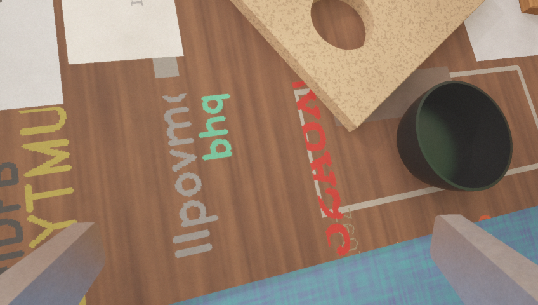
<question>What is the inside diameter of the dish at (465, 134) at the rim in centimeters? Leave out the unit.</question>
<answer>5.5</answer>
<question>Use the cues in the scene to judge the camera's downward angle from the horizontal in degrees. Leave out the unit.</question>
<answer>72</answer>
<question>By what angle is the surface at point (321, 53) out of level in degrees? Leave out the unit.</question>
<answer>0</answer>
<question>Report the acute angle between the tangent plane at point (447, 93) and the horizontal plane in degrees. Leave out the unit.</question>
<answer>79</answer>
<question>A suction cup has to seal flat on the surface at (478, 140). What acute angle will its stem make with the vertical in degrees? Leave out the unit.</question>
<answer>73</answer>
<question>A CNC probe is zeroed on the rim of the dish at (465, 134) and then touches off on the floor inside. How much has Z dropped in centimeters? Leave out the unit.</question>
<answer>2.0</answer>
